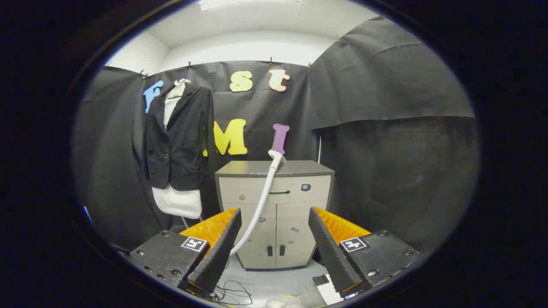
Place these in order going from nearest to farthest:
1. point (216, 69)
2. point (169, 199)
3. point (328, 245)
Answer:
point (328, 245)
point (169, 199)
point (216, 69)

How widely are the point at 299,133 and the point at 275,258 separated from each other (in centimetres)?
108.2

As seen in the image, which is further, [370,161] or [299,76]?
[299,76]

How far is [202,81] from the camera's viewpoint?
90.4 centimetres

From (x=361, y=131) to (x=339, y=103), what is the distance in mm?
221

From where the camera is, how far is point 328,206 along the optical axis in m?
0.586

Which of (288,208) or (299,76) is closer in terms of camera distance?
(288,208)

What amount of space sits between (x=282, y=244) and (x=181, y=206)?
0.570 meters

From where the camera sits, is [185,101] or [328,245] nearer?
[328,245]

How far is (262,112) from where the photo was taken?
1.039 metres

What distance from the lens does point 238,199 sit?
0.538m

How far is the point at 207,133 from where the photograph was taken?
0.609m

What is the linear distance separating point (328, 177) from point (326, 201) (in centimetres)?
14.1

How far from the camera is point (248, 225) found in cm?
55.8

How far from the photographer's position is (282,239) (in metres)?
0.599

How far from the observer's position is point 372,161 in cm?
56.1

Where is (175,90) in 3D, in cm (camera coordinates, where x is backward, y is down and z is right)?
(-52.7, -43.3, -58.1)

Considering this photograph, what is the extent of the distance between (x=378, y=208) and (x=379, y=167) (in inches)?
9.42

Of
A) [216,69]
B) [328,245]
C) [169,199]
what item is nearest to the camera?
[328,245]

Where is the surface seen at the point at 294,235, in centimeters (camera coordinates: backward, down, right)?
(-60.0, 46.7, 8.7)

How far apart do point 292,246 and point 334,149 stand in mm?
769

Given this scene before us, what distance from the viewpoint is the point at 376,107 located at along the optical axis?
0.435 meters

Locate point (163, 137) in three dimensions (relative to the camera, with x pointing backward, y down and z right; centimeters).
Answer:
(-50.8, -11.0, -57.6)
